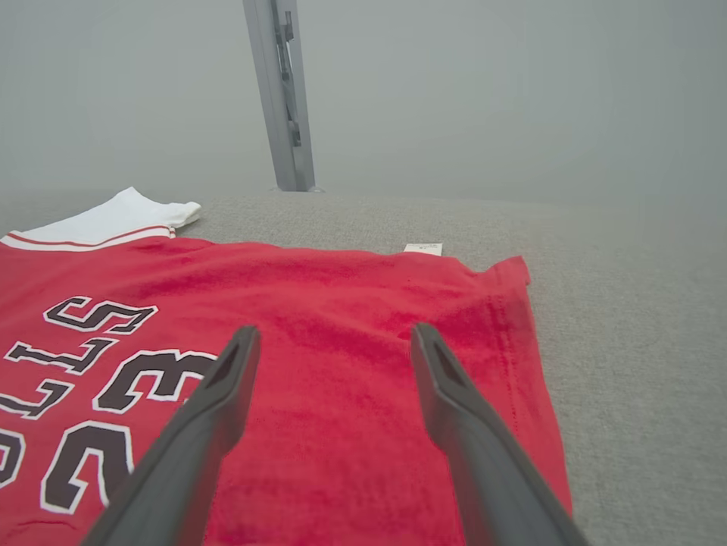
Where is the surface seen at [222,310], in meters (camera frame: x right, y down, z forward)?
(-0.083, 0.022, 0.211)

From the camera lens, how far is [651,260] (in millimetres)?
280

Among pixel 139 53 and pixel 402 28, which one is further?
pixel 139 53

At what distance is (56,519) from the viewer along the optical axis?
0.422 feet

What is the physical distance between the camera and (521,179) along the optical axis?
613 mm

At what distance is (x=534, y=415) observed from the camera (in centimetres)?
16.6

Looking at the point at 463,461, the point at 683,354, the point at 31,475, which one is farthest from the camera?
the point at 683,354

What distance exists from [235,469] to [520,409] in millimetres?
126

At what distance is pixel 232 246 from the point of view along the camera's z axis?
0.264 metres

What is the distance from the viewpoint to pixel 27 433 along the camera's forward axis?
0.512ft

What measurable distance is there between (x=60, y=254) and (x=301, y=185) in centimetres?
47.0

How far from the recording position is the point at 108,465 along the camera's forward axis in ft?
0.471

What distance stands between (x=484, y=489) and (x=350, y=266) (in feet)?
0.614

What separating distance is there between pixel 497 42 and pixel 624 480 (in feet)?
1.764

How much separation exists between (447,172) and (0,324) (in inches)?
23.09

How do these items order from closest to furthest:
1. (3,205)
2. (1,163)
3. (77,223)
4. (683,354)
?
(683,354), (77,223), (3,205), (1,163)

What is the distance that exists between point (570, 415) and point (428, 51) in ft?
1.705

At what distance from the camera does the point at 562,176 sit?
0.600m

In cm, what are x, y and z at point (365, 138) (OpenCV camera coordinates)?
(0.1, -21.7, 62.6)

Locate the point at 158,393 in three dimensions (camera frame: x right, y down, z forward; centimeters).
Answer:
(-10.0, 5.8, 16.9)

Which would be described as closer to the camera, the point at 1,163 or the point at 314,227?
the point at 314,227

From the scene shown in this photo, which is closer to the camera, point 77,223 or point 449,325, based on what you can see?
point 449,325

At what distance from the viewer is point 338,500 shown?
5.29 inches
